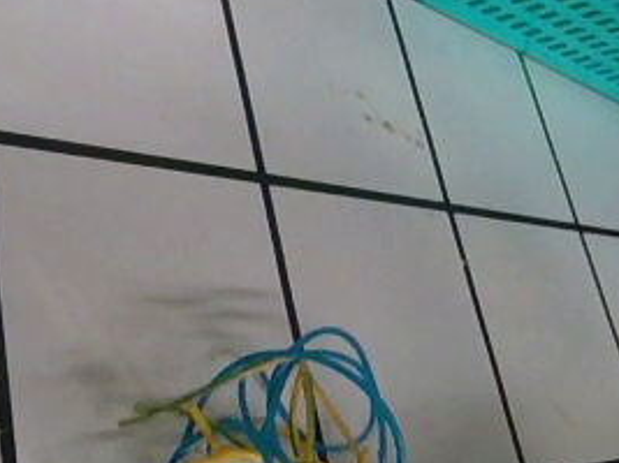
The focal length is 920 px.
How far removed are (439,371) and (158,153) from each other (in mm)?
125

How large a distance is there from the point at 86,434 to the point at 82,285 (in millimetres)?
36

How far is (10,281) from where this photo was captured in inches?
8.19

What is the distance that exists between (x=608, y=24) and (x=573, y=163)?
0.069m

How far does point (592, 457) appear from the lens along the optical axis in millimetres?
374

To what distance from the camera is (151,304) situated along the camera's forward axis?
0.783ft

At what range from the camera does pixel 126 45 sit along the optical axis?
26.4 centimetres

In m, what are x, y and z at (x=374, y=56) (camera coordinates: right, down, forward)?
(0.024, -0.068, 0.364)

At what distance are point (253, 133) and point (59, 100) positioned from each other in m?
0.074

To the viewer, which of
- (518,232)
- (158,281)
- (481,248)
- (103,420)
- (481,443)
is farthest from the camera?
(518,232)

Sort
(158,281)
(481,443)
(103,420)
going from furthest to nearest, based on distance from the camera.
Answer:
1. (481,443)
2. (158,281)
3. (103,420)

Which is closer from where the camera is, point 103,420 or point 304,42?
point 103,420

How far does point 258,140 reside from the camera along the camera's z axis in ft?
0.965

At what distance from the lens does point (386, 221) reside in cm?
33.0

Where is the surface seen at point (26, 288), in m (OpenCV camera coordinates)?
(-0.067, 0.014, 0.211)

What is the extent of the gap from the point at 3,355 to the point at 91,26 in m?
0.104

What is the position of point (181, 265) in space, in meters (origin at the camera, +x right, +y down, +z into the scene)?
(-0.035, 0.009, 0.251)

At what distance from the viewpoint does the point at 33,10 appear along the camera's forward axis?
0.242 metres

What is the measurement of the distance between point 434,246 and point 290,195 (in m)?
0.073

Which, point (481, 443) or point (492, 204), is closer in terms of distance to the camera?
point (481, 443)

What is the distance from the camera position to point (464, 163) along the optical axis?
1.260ft

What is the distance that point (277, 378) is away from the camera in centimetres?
24.8

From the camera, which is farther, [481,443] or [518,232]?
[518,232]
